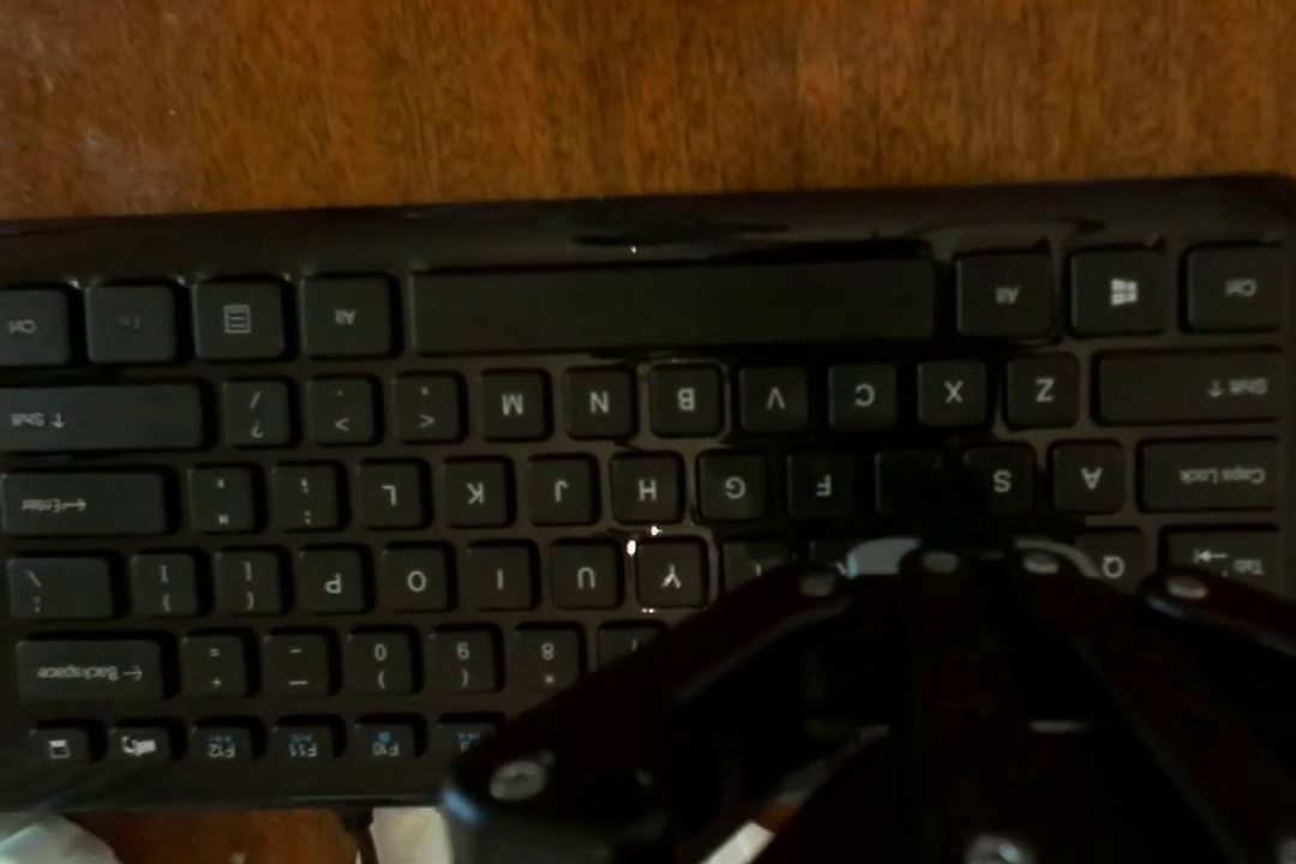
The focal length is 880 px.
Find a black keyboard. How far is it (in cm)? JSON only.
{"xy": [413, 442], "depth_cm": 19.2}
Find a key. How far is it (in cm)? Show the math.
Location: (61, 505)
Endpoints: (83, 473), (83, 535)
Apparent size = 535 - 473 = 62 px
Actual size ≈ 1.4 cm
Depth = focal length × actual size / apparent size = 880 × 1.4 / 62 = 19.9 cm
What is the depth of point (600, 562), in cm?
19.2
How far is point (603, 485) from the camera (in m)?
0.192
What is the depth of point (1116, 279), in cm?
18.2
